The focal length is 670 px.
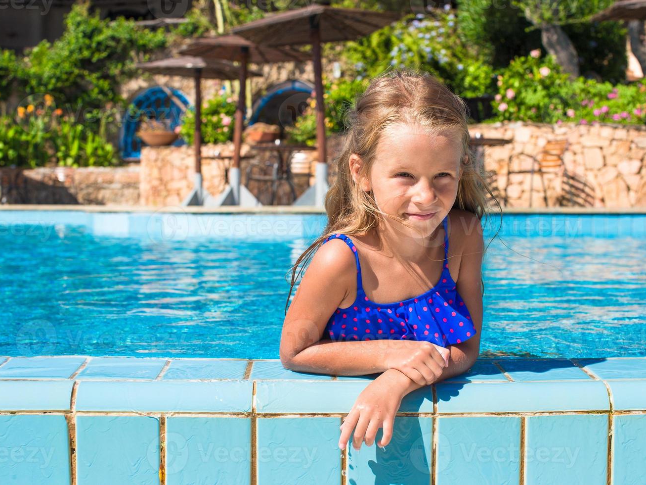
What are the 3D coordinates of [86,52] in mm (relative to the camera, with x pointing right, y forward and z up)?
(-5819, 16653, 4683)

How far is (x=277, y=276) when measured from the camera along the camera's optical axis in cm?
484

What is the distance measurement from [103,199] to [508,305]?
11.8 meters

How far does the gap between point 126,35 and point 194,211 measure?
33.2 ft

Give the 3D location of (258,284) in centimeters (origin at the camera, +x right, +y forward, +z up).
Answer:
(-42, 446, -28)

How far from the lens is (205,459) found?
1370 mm

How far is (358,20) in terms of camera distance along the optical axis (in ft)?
27.9

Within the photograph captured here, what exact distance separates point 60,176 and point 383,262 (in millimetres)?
13337

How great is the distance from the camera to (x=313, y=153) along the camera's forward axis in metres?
12.0

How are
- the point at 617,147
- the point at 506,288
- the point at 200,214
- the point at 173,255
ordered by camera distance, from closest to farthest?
the point at 506,288
the point at 173,255
the point at 200,214
the point at 617,147

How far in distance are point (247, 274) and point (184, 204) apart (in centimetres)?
605

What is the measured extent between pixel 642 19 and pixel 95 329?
904cm

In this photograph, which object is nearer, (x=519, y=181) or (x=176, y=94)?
(x=519, y=181)

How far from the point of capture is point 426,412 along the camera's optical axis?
138cm

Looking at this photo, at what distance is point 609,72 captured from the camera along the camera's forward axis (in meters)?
14.0

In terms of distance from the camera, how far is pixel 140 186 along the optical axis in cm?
1344

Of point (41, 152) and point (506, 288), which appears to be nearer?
point (506, 288)

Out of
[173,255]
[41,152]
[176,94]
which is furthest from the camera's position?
[176,94]

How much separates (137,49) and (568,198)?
11.6 meters

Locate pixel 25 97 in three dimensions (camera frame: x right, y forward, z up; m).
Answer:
(-7.37, 16.79, 3.60)

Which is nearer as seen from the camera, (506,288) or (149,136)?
(506,288)

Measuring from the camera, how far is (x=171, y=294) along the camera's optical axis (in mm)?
4026

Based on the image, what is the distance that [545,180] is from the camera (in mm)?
10635
